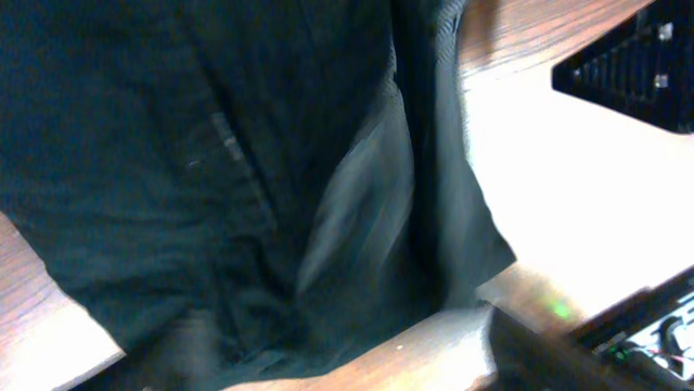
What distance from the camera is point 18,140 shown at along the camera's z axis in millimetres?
195

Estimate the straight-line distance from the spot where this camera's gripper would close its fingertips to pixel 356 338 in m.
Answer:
0.208

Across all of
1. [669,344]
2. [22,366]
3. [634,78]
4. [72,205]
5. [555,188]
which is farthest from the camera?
[669,344]

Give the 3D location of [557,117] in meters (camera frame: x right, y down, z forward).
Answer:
(0.172, -0.065, 0.288)

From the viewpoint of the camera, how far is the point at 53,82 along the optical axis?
0.191m

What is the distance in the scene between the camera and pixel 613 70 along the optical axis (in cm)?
18.2

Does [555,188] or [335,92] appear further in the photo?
[555,188]

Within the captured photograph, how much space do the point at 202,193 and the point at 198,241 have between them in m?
0.035

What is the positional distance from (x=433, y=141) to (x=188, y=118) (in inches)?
6.43

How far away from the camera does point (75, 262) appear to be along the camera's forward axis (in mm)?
224

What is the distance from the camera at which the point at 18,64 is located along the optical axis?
18.5 cm

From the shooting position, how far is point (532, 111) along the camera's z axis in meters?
0.279

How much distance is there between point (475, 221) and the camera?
0.283 metres

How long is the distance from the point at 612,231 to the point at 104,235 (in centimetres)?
44.4

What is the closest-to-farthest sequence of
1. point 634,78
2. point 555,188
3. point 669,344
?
1. point 634,78
2. point 555,188
3. point 669,344

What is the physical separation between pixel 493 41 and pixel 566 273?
246 mm

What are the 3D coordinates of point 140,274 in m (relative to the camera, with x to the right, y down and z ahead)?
(-0.141, 0.053, 0.237)

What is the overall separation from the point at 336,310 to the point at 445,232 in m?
0.105

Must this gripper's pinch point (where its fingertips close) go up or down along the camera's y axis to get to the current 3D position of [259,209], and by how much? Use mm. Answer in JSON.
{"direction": "up", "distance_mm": 25}

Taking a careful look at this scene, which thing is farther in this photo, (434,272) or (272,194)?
(434,272)

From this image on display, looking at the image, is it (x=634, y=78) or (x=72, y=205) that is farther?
(x=72, y=205)

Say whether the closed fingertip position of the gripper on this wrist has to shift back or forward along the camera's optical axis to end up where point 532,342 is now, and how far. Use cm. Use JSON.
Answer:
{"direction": "back", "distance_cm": 2.3}

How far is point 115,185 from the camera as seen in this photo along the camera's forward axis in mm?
215

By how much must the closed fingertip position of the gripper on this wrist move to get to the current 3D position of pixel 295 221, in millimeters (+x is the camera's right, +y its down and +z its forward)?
(-37, -16, 159)

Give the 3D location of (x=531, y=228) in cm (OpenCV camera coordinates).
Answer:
(16.8, 3.0, 32.1)

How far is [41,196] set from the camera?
0.207m

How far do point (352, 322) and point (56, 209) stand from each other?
216 millimetres
